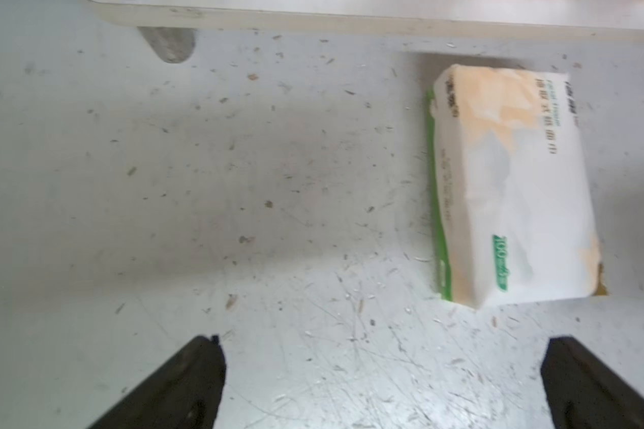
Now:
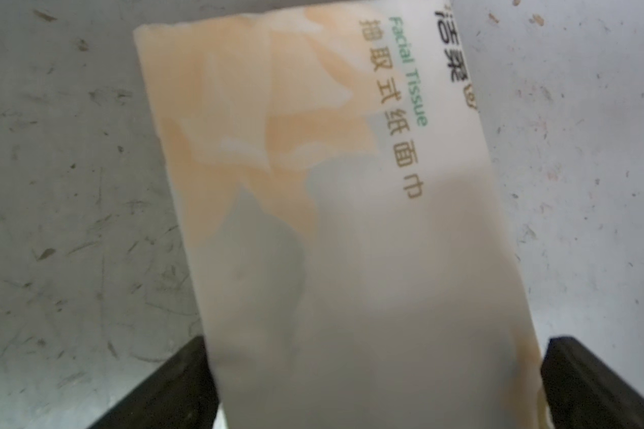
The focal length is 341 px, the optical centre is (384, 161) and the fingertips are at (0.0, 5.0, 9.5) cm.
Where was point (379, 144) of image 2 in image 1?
[541, 127]
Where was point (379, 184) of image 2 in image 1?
[539, 144]
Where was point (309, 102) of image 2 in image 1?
[516, 104]
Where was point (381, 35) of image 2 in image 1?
[543, 85]
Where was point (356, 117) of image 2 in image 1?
[533, 115]
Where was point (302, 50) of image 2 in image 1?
[515, 85]
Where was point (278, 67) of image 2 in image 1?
[506, 89]
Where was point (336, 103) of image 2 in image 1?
[526, 107]
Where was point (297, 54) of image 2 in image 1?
[513, 86]
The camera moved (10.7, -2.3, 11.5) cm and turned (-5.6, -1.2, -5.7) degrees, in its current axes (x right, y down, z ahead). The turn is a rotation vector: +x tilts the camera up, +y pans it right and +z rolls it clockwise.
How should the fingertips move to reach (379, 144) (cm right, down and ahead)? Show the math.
Match in image 1: (541, 127)
Lens distortion: small
Corrected for the turn = (541, 127) rotated by (5.6, 1.2, 5.7) degrees = (556, 109)
Disparity in x = 556 - 379 = 177 px
Pixels from centre = 556 - 384 = 172 px
Depth = (focal length · move right - pixels from centre · move ahead) / disparity = (341 · 10.7 - 172 · 11.5) / 177 = (3648.7 - 1978) / 177 = 1670.7 / 177 = 9.4 cm
Right of the camera = (x - centre x) · depth / focal length = (379 - 384) · 9.4 / 341 = -0.1 cm
Down from the camera = (y - centre y) · depth / focal length = (144 - 161) · 9.4 / 341 = -0.5 cm
From the fingertips = (right, down, depth) - fingertips = (-0.1, -0.5, 9.4) - (0.0, 5.0, 9.5) = (-0.1, -5.5, -0.1) cm
Between the fingers? no
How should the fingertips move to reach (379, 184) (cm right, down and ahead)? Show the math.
Match in image 1: (539, 144)
Lens distortion: small
Corrected for the turn = (539, 144) rotated by (5.6, 1.2, 5.7) degrees = (552, 126)
Disparity in x = 552 - 379 = 173 px
Pixels from centre = 552 - 384 = 168 px
Depth = (focal length · move right - pixels from centre · move ahead) / disparity = (341 · 10.7 - 168 · 11.5) / 173 = (3648.7 - 1932) / 173 = 1716.7 / 173 = 9.9 cm
Right of the camera = (x - centre x) · depth / focal length = (379 - 384) · 9.9 / 341 = -0.1 cm
Down from the camera = (y - centre y) · depth / focal length = (184 - 161) · 9.9 / 341 = 0.7 cm
From the fingertips = (right, down, depth) - fingertips = (-0.1, 0.7, 9.9) - (0.0, 5.0, 9.5) = (-0.1, -4.3, 0.4) cm
Between the fingers? no
